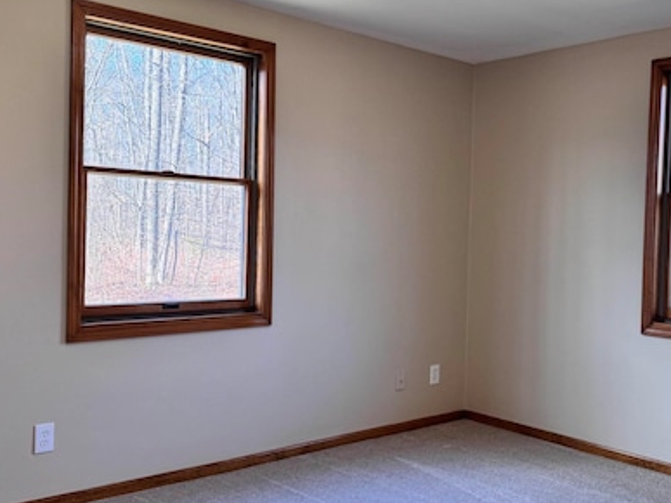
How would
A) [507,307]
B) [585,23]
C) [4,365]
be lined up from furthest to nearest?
1. [507,307]
2. [585,23]
3. [4,365]

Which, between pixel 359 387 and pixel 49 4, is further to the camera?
pixel 359 387

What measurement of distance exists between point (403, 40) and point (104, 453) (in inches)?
112

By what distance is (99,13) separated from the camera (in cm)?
347

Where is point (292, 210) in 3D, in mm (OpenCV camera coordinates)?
(-232, -226, 4150)

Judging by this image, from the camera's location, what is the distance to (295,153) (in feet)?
13.6

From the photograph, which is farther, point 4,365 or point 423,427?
point 423,427

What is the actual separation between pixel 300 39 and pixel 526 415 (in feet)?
8.80

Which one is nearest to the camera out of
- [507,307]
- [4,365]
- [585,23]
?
[4,365]

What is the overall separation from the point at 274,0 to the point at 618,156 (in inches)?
82.0

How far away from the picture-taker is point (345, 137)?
4364mm

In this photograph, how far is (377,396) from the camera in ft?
15.0

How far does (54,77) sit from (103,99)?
0.24 m

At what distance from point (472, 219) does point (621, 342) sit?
138 cm

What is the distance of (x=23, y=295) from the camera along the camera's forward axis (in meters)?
3.33

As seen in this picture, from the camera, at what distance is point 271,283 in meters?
4.08

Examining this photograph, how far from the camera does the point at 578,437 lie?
170 inches

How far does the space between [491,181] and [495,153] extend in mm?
186

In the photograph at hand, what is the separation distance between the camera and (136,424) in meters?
3.65

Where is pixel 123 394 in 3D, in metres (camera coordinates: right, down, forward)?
(-0.98, 0.67, 3.61)

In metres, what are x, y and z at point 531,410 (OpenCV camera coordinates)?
(1.25, 1.01, 4.59)

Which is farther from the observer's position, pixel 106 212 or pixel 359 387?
pixel 359 387

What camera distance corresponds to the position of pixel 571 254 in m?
4.35
